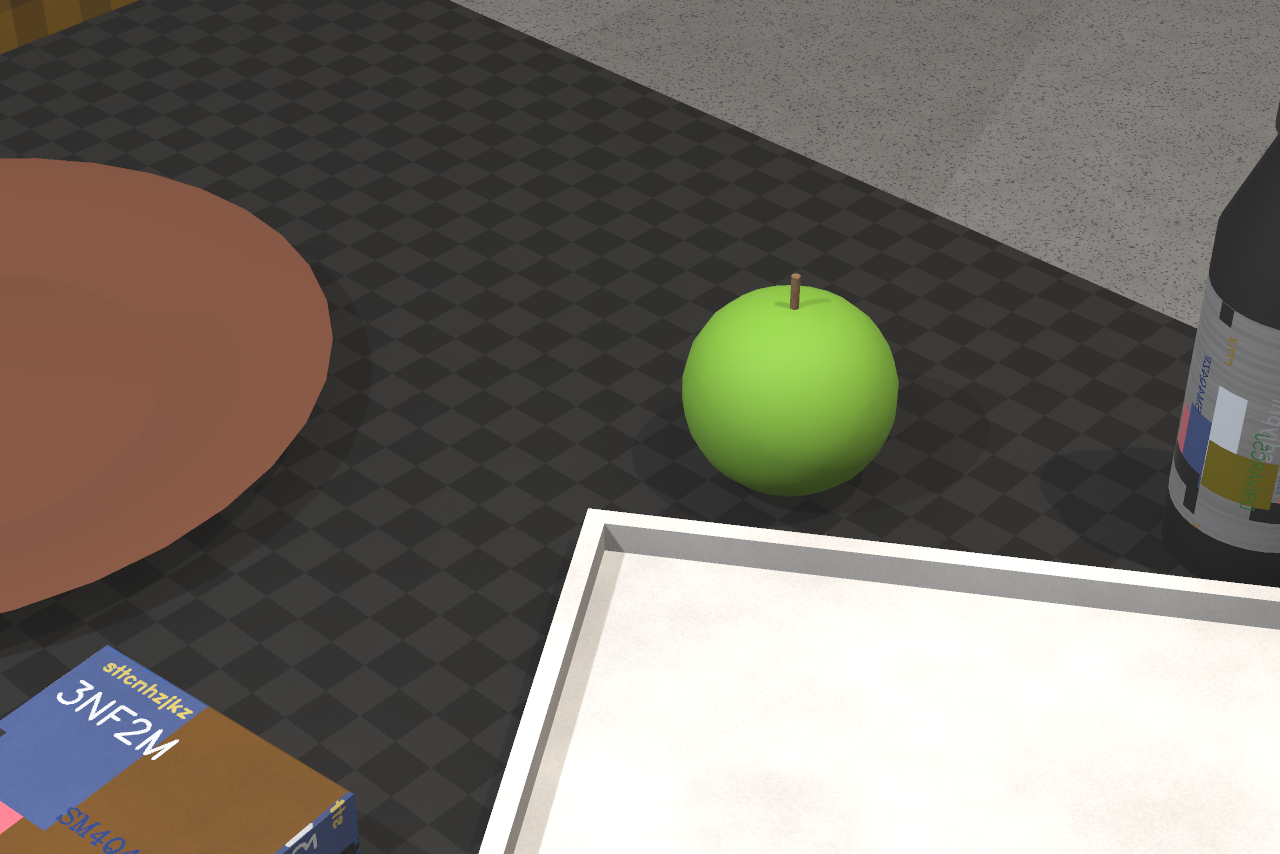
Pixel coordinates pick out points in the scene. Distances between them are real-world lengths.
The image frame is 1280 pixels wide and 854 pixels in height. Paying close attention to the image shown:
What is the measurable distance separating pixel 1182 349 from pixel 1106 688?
16.4 centimetres

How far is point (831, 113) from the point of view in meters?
2.717

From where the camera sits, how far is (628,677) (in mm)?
551

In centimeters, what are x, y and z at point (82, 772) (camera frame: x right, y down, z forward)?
(-11.1, 6.9, 43.3)

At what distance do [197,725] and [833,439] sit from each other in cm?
20.8

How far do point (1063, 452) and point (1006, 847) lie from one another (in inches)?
6.32

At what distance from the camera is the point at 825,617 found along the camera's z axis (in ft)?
1.869

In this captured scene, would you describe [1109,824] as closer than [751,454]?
Yes

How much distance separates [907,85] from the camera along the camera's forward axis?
9.113 feet

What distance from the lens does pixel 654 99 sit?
0.805 meters

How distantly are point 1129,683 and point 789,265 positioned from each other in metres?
0.215

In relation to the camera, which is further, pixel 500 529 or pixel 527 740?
pixel 500 529

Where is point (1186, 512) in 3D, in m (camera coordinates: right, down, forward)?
(0.147, 0.023, 0.583)

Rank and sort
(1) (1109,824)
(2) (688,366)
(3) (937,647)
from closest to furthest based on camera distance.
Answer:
(1) (1109,824) < (3) (937,647) < (2) (688,366)

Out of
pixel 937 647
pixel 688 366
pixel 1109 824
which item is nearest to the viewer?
pixel 1109 824

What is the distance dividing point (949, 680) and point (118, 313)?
294 mm

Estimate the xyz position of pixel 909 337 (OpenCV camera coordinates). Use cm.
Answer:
(8.4, -2.8, 68.0)

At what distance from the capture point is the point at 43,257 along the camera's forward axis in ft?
2.310

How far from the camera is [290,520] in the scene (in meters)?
0.606

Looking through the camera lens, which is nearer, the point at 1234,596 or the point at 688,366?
the point at 1234,596

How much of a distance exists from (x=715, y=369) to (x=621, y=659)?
0.281ft

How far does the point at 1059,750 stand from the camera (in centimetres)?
53.1

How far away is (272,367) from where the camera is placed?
2.106 ft
